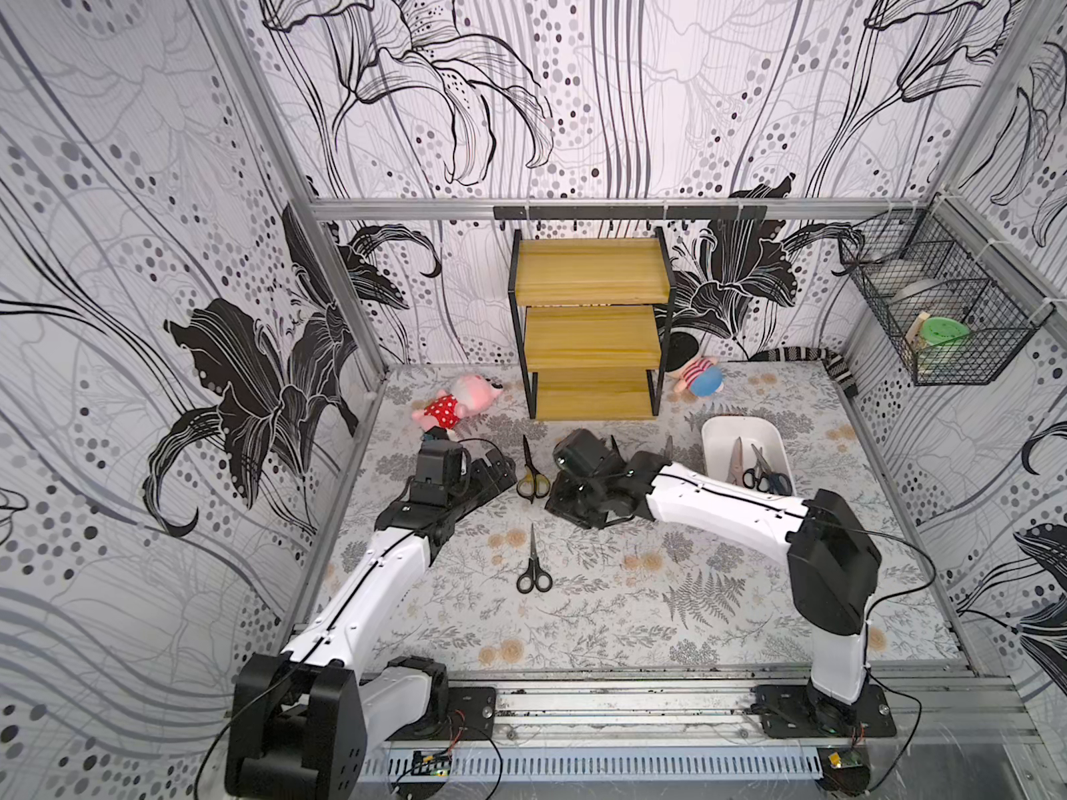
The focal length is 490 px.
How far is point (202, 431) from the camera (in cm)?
71.2
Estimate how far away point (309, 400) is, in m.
0.983
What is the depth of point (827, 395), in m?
1.182
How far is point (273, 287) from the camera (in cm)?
86.0
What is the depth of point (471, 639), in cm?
82.8
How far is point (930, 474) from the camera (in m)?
0.967
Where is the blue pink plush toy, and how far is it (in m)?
(703, 378), 1.138 m
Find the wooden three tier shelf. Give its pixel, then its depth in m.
(591, 313), 1.134 m
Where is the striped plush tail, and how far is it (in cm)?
(834, 361), 123.4 cm
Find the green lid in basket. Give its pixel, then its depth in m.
(935, 331), 0.810 m
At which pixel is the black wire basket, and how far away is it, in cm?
(945, 297), 80.2 cm
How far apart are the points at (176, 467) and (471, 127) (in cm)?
69.7
